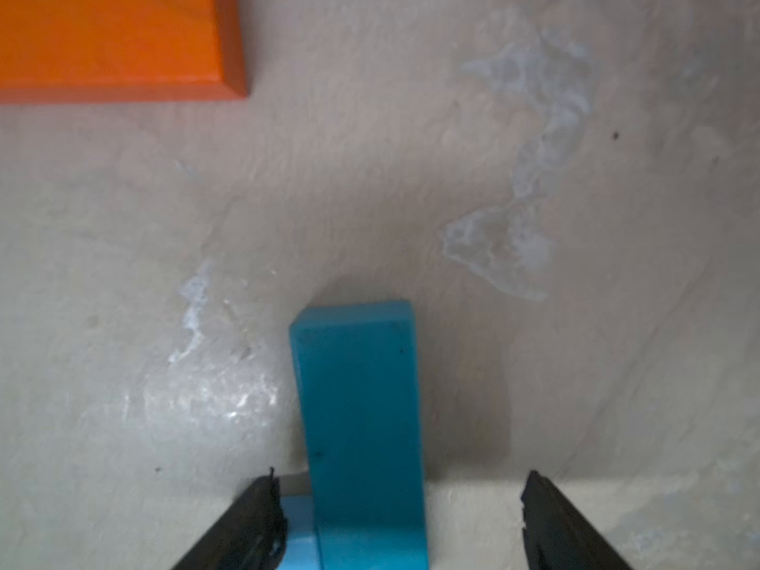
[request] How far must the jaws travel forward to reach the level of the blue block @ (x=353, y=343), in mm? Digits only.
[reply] 7
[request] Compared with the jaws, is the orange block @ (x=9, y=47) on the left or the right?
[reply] left
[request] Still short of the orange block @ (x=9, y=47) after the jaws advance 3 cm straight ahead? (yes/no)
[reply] no
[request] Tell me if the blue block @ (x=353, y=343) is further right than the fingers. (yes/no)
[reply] no
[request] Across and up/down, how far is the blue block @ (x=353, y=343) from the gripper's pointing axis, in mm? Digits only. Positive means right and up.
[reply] -12, 44
